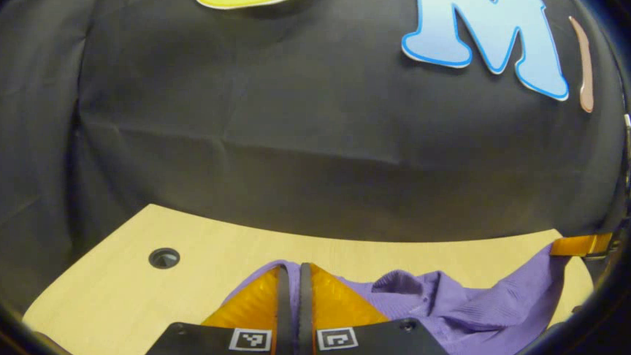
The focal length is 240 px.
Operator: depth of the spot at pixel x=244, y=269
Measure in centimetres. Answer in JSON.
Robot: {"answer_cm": 35.1}
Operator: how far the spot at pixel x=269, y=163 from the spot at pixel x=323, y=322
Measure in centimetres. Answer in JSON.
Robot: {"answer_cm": 38.8}
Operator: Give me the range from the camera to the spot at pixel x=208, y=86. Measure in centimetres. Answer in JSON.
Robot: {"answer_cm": 39.6}
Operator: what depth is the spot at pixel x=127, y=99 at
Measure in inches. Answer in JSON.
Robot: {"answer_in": 16.8}
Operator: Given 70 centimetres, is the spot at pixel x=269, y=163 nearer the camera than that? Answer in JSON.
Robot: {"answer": true}
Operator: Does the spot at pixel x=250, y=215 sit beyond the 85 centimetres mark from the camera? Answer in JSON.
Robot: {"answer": false}
